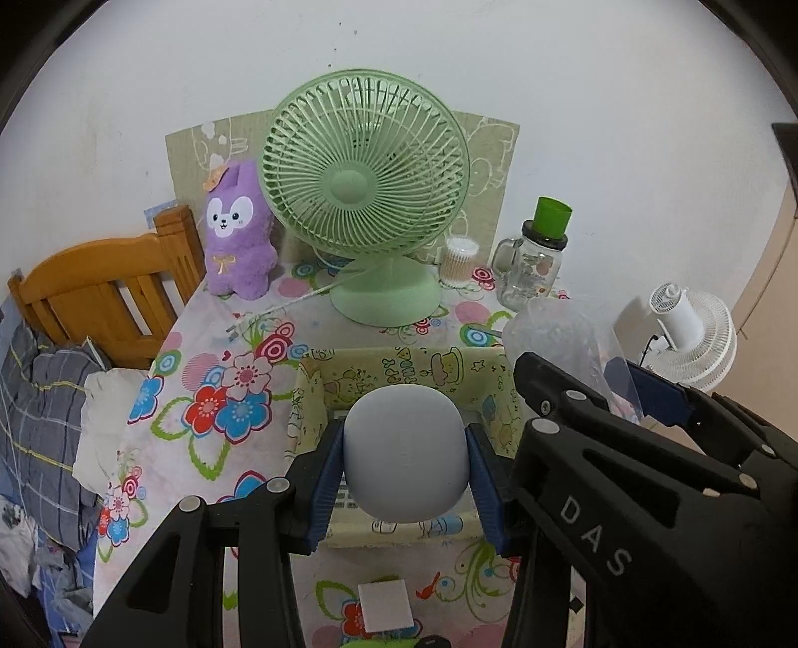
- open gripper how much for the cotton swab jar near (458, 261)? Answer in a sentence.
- That'd be about 5 cm.
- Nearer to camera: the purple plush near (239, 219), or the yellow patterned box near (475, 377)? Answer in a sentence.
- The yellow patterned box is nearer.
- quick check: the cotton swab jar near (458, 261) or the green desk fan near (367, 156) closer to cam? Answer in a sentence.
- Pretty sure it's the green desk fan.
